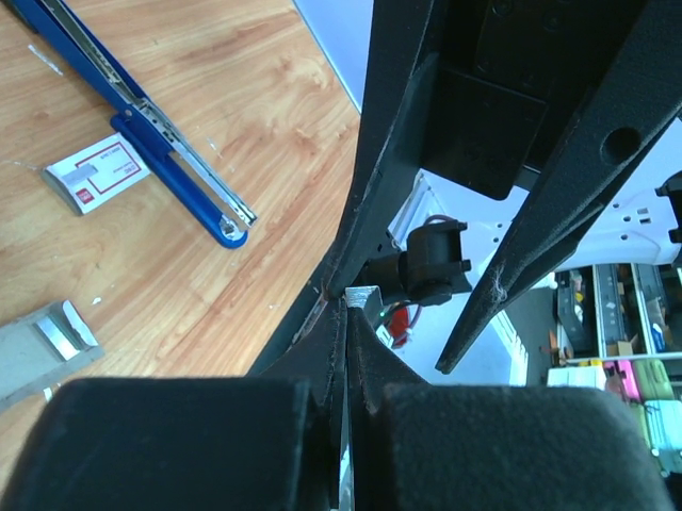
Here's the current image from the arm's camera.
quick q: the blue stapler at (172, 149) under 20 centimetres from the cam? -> No.
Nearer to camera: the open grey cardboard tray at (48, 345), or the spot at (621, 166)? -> The spot at (621, 166).
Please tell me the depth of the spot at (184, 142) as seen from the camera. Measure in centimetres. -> 35.7 centimetres.
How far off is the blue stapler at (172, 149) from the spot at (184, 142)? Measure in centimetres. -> 1.4 centimetres.
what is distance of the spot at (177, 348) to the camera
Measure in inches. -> 13.4 inches.
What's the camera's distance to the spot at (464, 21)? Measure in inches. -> 5.4 inches.
